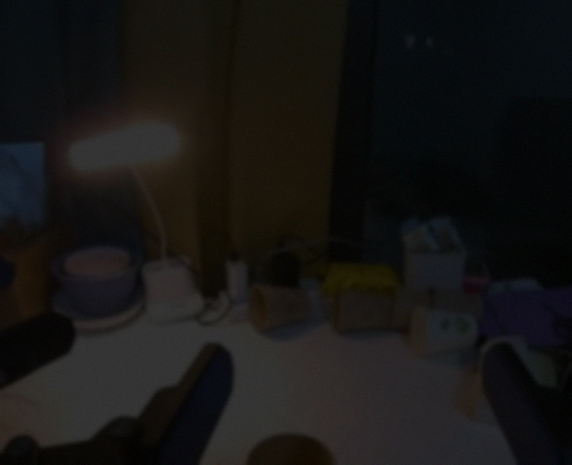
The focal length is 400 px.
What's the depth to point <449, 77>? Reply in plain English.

Estimated at 0.701 m.

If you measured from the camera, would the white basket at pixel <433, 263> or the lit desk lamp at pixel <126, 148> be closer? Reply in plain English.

Closer: the lit desk lamp

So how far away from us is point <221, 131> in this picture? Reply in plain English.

Around 0.636 m.

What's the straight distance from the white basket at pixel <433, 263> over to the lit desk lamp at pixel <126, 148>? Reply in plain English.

approx 0.495 m

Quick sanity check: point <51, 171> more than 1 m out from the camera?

No

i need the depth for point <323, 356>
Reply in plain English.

Close to 0.538 m.

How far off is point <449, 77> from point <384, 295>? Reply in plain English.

0.458 m

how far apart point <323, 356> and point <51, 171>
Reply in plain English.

The distance is about 0.598 m.

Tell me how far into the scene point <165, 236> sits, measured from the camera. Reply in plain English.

I'd say 0.668 m.

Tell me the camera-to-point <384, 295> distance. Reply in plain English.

Close to 0.599 m.

